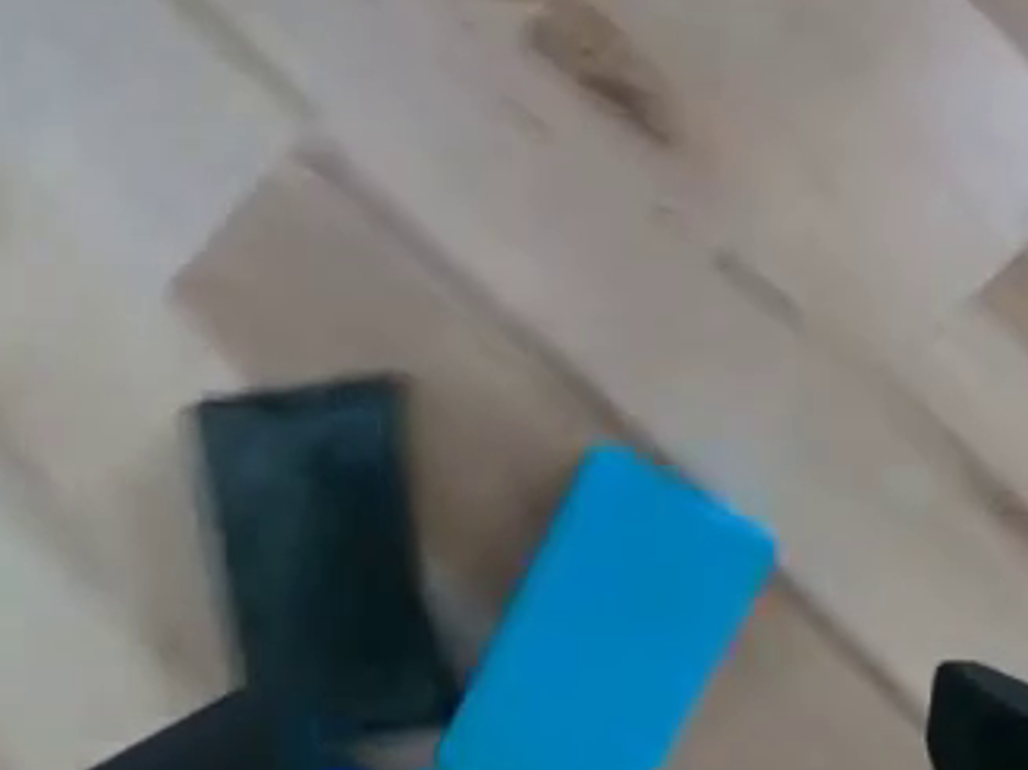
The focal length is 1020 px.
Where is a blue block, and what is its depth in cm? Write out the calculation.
Pixel: (636, 592)
Endpoints: (514, 602), (695, 696)
Size in pixels = √((695 - 514)² + (696 - 602)²) = 204 px
Physical size ≈ 3.4 cm
Distance = focal length × physical size / size in pixels = 1020 × 3.4 / 204 = 17.0 cm
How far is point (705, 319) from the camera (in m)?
0.18
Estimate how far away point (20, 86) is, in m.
0.18
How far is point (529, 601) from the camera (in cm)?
16.9
